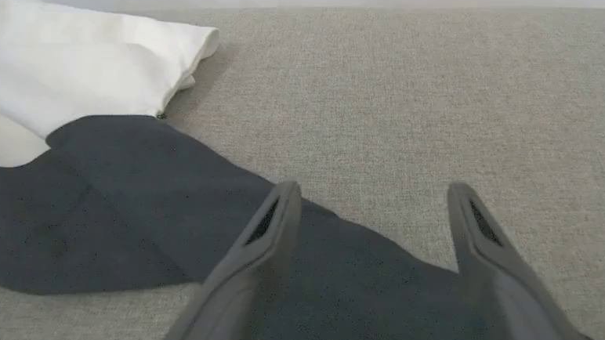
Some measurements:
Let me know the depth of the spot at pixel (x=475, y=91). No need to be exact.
23 cm.

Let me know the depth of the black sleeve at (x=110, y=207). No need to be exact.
19 cm.

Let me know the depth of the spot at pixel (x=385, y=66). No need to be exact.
25 cm.

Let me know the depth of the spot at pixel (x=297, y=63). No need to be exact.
26 cm.

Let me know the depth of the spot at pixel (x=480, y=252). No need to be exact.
8 cm.

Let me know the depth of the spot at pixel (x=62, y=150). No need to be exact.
21 cm.

